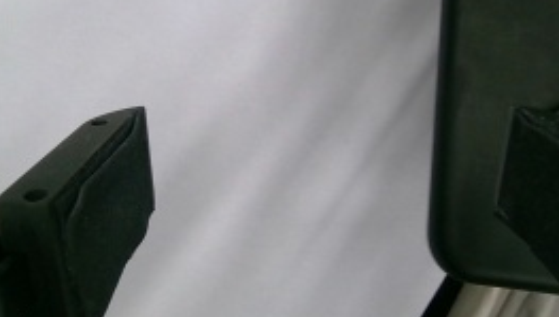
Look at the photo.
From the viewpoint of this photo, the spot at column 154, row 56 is 0.194 m away.
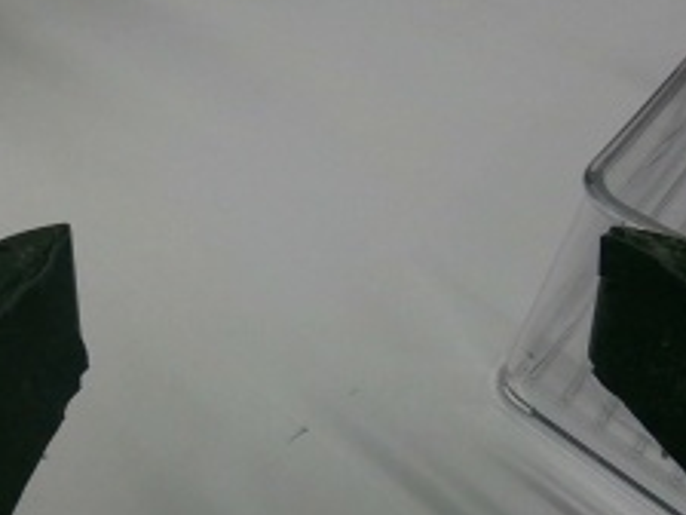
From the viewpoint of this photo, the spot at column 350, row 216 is 0.224 m away.
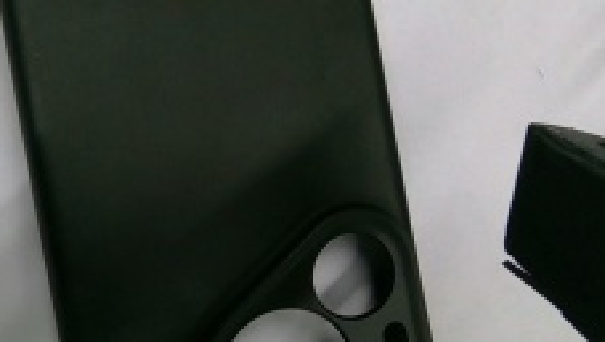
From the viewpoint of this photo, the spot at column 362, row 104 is 0.129 m away.
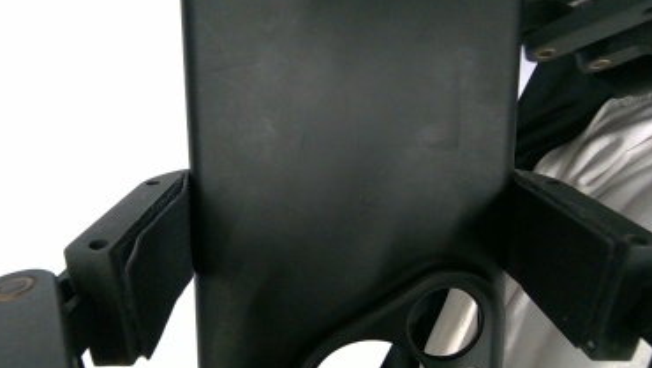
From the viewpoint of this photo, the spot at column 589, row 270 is 0.065 m away.
